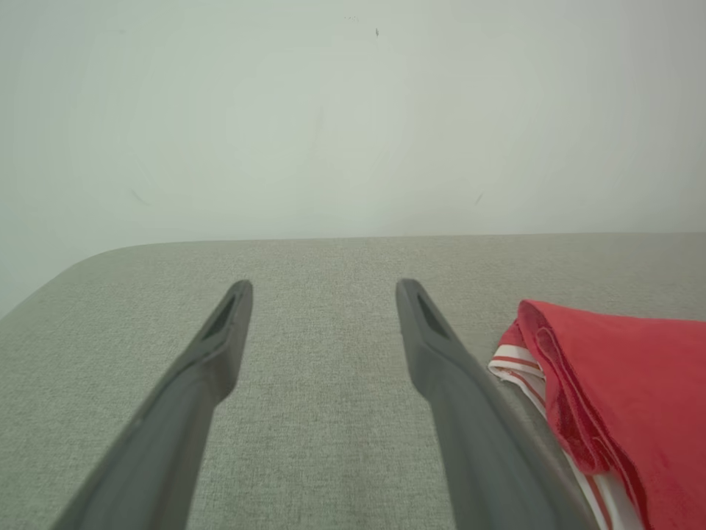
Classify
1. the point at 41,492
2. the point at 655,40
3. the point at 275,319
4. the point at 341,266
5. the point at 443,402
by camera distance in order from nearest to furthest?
the point at 443,402, the point at 41,492, the point at 275,319, the point at 341,266, the point at 655,40

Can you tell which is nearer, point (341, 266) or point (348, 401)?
point (348, 401)

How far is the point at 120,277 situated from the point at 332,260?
24.1 centimetres

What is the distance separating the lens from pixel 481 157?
61.7cm

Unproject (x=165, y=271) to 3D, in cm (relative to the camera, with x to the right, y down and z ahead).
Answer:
(-21.2, 0.8, 39.0)

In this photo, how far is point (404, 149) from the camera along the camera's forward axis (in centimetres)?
60.1

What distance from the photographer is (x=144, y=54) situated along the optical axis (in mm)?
509

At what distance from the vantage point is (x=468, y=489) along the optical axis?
0.066 meters

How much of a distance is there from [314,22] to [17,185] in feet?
1.876

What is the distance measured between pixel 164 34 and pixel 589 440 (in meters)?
0.658

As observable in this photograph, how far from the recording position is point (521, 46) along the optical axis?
1.794 ft

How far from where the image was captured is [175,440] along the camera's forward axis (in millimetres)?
61

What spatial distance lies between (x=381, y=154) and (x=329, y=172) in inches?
3.49

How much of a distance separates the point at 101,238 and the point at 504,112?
2.377 feet

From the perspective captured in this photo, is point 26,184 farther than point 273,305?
Yes

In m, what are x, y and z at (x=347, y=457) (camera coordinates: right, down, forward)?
(-0.003, 0.111, 0.201)

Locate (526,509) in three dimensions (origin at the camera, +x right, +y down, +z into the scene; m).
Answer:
(0.027, 0.038, 0.056)

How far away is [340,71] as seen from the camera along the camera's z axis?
0.542 metres

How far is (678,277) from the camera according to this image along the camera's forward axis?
1.238 feet

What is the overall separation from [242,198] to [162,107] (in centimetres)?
18.3

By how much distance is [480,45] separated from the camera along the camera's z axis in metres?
0.542

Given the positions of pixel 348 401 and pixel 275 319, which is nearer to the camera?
pixel 348 401

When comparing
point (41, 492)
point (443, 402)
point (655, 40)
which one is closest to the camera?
point (443, 402)
